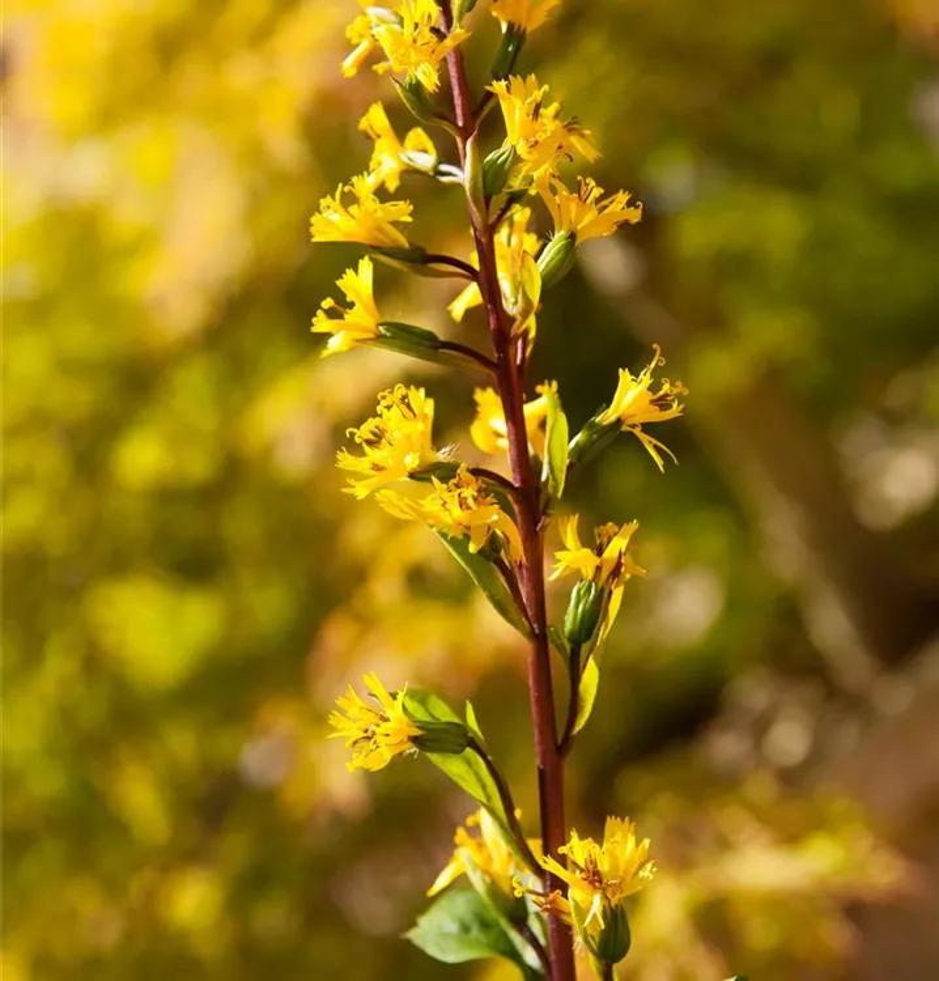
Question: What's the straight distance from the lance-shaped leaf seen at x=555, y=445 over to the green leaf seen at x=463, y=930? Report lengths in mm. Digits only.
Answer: 87

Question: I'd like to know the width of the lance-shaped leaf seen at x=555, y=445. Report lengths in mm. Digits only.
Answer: 3

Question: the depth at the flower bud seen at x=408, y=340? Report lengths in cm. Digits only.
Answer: 25.3

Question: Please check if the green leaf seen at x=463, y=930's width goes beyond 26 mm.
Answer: No.

